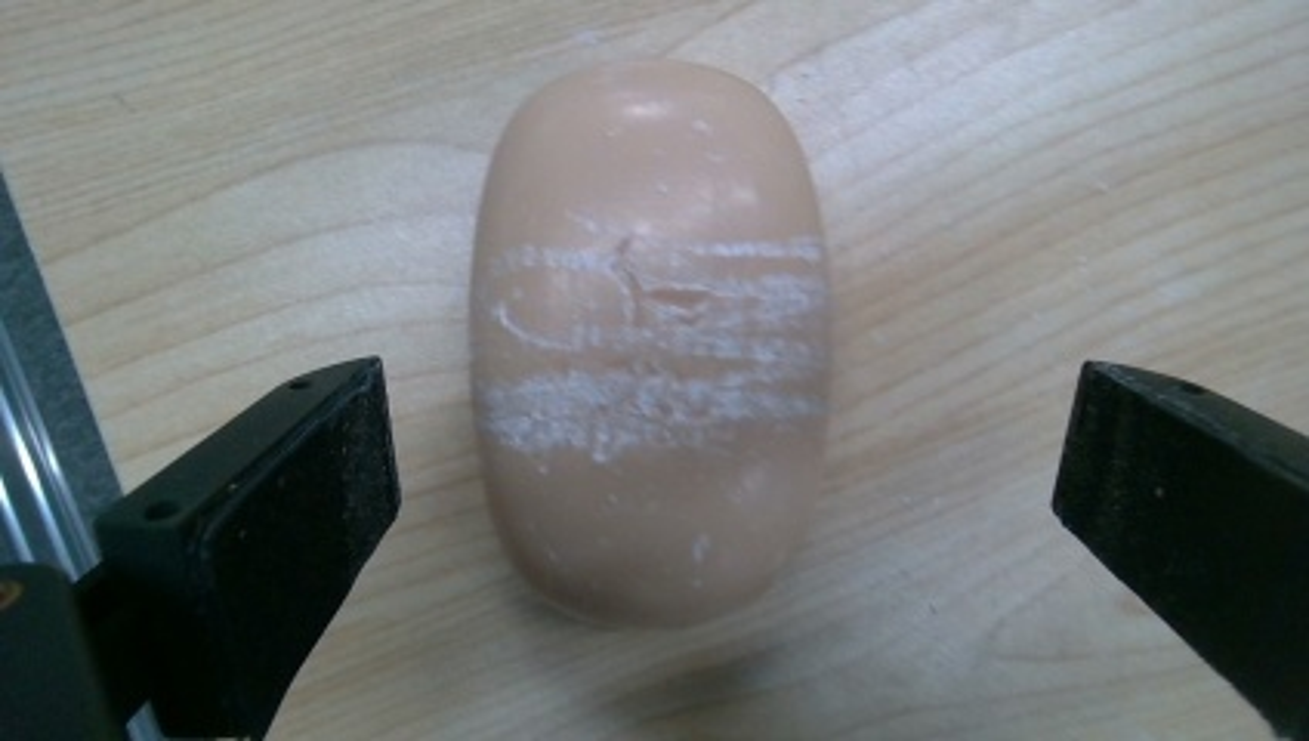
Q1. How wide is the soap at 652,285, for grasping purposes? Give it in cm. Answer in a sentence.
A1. In reality, the soap at 652,285 is 5.5 centimetres wide.

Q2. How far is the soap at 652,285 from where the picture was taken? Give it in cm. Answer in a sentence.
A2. In camera coordinates, the soap at 652,285 has a depth of 9.8 centimetres.

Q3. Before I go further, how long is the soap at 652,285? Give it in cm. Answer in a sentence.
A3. Tip to tip, the soap at 652,285 measures about 9.0 centimetres.

